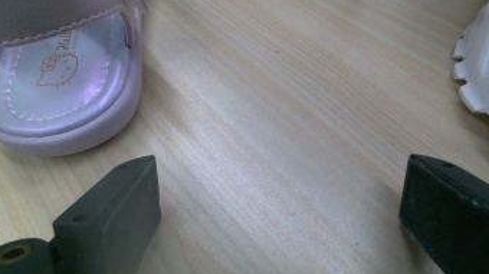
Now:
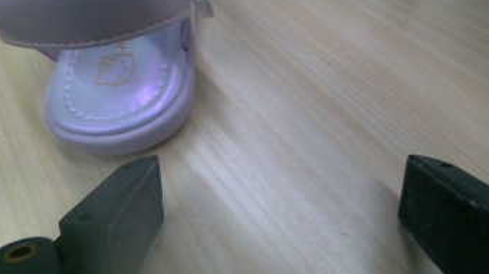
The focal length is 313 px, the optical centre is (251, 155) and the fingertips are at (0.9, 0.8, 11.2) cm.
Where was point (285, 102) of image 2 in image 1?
[234, 92]
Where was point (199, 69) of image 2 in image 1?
[147, 65]
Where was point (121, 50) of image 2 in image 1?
[64, 51]
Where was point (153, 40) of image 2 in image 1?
[96, 40]
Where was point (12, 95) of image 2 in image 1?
out of view
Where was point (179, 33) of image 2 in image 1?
[122, 31]
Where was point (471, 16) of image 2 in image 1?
[412, 0]
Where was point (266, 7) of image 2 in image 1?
[215, 2]
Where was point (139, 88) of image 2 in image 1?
[82, 86]
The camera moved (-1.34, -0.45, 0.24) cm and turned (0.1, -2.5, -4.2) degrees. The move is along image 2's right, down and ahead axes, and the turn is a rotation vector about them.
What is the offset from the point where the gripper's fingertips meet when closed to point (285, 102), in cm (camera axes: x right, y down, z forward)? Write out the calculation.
Same point in image 1: (234, 92)
Lens distortion: small
Corrected for the turn = (234, 92) rotated by (-0.1, 2.5, 4.2) degrees = (252, 92)
Shift in x = 252 - 285 = -33 px
Pixels from centre = 252 - 251 = 1 px
Depth = (focal length × move right - pixels from centre × move ahead) / shift = (313 × (-1.34) - 1 × 0.24) / (-33) = (-419.42 - 0.24) / (-33) = -419.66 / (-33) = 12.7 cm
Right of the camera = (x - centre x) × depth / focal length = (285 - 251) × 12.7 / 313 = 1.4 cm
Down from the camera = (y - centre y) × depth / focal length = (102 - 155) × 12.7 / 313 = -2.2 cm
Offset = (right, down, depth) - fingertips = (1.4, -2.2, 12.7) - (0.9, 0.8, 11.2) = (0.5, -3.0, 1.5) cm
Between the fingers? no
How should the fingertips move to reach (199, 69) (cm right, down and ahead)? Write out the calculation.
Same point in image 1: (147, 65)
Lens distortion: small
Corrected for the turn = (147, 65) rotated by (-0.1, 2.5, 4.2) degrees = (169, 60)
Shift in x = 169 - 199 = -30 px
Pixels from centre = 169 - 251 = -82 px
Depth = (focal length × move right - pixels from centre × move ahead) / shift = (313 × (-1.34) - (-82) × 0.24) / (-30) = (-419.42 - (-19.68)) / (-30) = -399.74 / (-30) = 13.3 cm
Right of the camera = (x - centre x) × depth / focal length = (199 - 251) × 13.3 / 313 = -2.2 cm
Down from the camera = (y - centre y) × depth / focal length = (69 - 155) × 13.3 / 313 = -3.7 cm
Offset = (right, down, depth) - fingertips = (-2.2, -3.7, 13.3) - (0.9, 0.8, 11.2) = (-3.1, -4.5, 2.1) cm
Between the fingers? no
